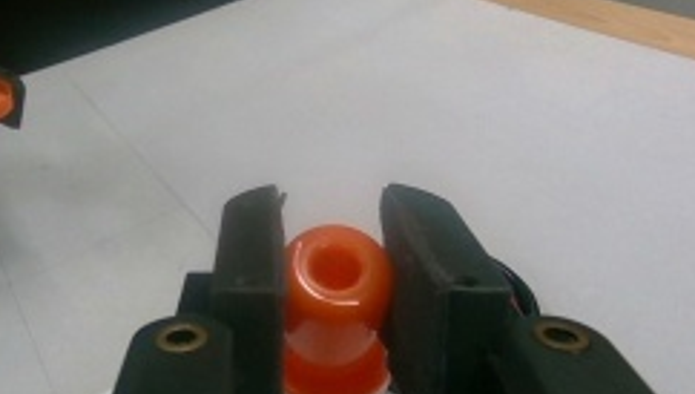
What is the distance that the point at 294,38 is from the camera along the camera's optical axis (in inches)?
18.70

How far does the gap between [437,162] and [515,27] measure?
0.17 meters

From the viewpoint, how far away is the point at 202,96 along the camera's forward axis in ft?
1.35

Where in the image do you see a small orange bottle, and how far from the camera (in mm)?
(337, 309), 90 mm

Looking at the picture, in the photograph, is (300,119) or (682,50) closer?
(300,119)

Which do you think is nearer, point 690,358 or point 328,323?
point 328,323

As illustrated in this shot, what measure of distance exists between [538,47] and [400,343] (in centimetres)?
37.7

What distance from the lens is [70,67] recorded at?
471 millimetres

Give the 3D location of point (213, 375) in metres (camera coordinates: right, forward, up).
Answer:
(-0.014, 0.062, -0.018)

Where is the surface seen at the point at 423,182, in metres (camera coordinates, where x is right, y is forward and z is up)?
(0.037, 0.319, 0.007)

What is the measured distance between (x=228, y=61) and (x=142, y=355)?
0.41 meters

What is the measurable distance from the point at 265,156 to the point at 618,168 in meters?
0.18

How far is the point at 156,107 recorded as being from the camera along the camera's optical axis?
15.99 inches

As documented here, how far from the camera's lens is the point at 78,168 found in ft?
1.16

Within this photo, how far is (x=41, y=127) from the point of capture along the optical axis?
1.304 feet

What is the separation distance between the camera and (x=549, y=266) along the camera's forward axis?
266mm

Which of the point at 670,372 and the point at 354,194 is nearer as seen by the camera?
the point at 670,372

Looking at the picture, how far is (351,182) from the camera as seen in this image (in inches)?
12.73
